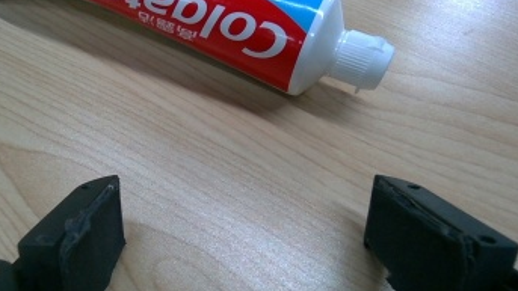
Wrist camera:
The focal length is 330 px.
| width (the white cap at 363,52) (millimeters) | 18 |
